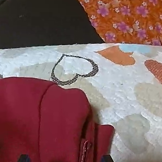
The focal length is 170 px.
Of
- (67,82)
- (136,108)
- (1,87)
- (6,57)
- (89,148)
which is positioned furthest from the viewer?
(6,57)

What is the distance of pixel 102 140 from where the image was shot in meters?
0.20

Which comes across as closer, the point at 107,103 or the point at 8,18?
the point at 107,103

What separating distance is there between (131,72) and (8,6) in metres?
0.43

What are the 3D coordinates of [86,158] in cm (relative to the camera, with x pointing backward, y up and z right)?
(-15.9, -7.8, 0.7)

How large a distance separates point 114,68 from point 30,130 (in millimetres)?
253

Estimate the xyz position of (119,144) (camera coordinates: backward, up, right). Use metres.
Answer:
(-0.229, -0.089, 0.057)

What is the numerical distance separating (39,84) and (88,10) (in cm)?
32.6

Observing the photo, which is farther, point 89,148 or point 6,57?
point 6,57

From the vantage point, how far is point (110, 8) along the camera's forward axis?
453 millimetres

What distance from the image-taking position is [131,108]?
28.3 centimetres

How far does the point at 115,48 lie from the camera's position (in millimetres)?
466

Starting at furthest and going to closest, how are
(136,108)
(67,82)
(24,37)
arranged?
(24,37), (67,82), (136,108)

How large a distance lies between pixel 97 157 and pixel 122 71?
0.747 ft

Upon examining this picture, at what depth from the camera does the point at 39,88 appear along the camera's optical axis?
0.23m

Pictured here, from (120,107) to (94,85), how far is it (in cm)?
7.4

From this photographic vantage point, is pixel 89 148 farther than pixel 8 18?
No

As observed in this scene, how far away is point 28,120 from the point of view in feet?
0.63

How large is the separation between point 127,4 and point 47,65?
0.923 ft

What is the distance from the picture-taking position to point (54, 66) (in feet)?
1.31

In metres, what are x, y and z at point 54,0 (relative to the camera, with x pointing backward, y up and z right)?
(-0.459, 0.243, -0.069)

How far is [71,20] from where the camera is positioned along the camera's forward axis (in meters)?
0.49

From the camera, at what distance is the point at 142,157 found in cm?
20.9
